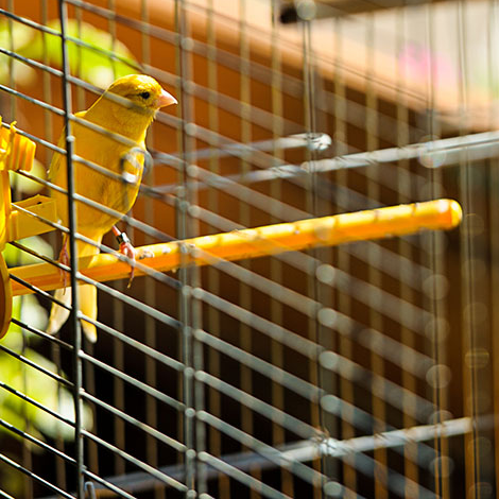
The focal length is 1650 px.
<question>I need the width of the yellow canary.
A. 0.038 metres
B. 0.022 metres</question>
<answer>A. 0.038 metres</answer>
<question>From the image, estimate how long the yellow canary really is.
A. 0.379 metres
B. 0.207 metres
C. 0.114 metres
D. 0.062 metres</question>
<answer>C. 0.114 metres</answer>
